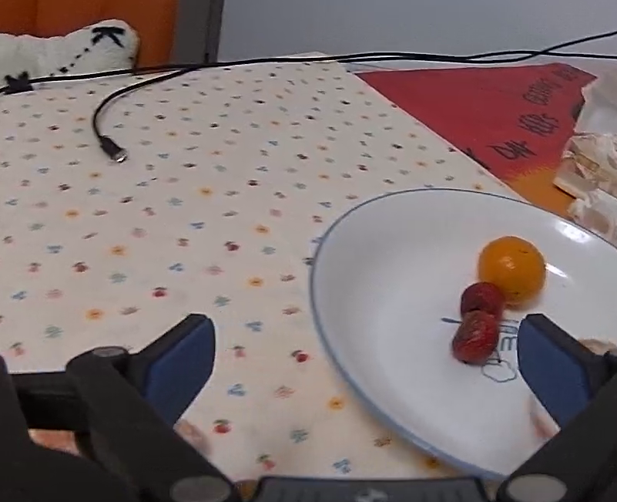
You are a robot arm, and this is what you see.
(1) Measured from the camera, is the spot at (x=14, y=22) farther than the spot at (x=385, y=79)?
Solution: Yep
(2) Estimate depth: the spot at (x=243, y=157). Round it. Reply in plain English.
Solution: From the lens, the spot at (x=243, y=157) is about 0.41 meters away.
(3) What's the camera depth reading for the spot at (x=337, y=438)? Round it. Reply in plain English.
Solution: The spot at (x=337, y=438) has a depth from the camera of 0.24 meters.
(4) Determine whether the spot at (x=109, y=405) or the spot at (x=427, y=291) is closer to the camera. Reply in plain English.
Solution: Comparing the spot at (x=109, y=405) with the spot at (x=427, y=291), the nearer to the camera is the spot at (x=109, y=405).
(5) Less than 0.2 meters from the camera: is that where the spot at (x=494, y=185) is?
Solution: Nope
